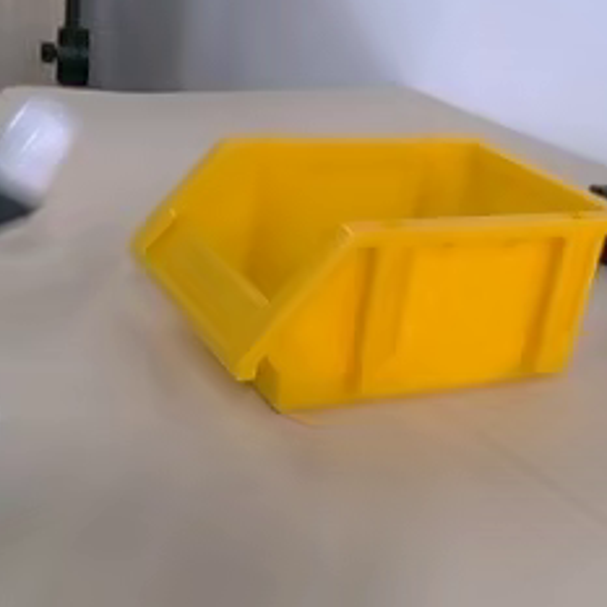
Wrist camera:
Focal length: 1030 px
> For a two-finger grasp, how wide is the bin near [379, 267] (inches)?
Approximately 7.6 inches.
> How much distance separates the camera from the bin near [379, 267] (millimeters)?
About 385 millimeters.
